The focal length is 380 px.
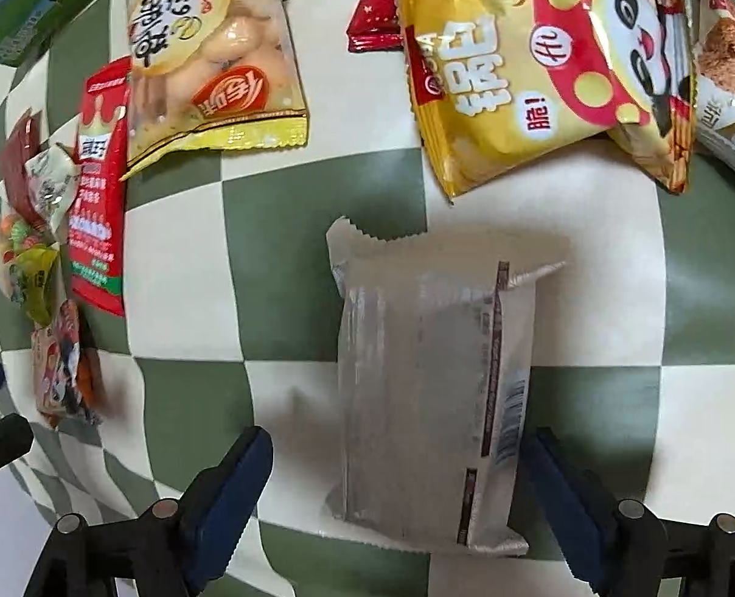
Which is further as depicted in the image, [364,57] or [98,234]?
[98,234]

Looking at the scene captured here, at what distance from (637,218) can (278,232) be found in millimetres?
151

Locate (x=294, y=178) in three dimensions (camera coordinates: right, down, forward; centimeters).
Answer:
(-3.5, -5.7, 16.8)

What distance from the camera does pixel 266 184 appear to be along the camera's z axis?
0.571ft

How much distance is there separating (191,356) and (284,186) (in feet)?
0.34

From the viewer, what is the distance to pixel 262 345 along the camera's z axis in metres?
0.17

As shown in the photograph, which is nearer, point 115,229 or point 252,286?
point 252,286

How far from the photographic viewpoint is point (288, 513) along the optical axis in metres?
0.17

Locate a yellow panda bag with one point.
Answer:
[533, 58]

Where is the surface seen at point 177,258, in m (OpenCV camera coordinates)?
(-0.110, -0.024, 0.196)

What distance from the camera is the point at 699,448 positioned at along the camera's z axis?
0.329ft

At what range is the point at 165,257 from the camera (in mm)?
200

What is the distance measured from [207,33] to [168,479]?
263mm

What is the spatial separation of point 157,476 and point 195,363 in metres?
0.10

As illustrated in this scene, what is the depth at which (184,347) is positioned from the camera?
192 mm

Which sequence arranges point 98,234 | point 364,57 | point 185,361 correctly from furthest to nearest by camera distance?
point 98,234 > point 185,361 > point 364,57

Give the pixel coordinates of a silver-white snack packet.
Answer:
(430, 380)

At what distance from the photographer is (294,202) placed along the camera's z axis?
0.17 meters

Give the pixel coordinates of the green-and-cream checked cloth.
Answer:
(734,295)

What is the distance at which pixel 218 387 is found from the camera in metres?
0.18
